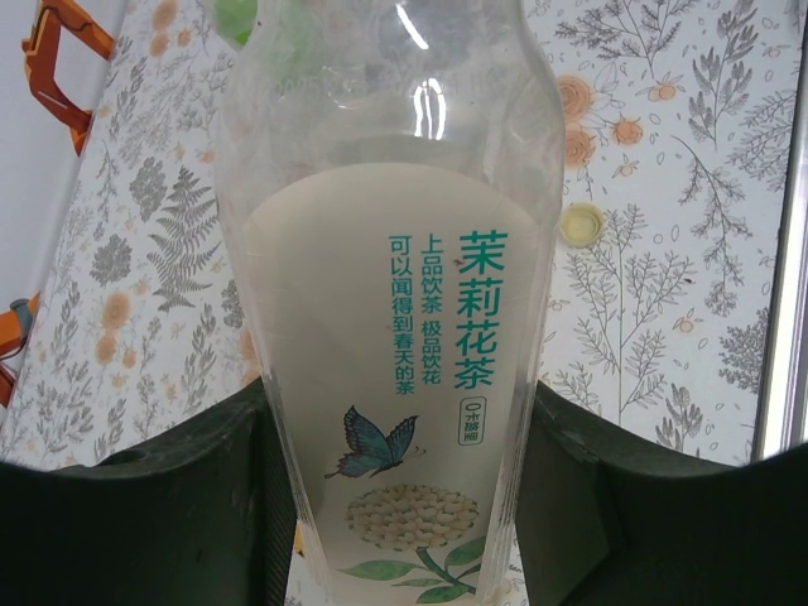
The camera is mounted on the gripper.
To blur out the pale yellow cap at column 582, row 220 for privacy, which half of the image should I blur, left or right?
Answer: right
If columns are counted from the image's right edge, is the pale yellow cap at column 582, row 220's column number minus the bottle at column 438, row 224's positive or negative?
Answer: negative
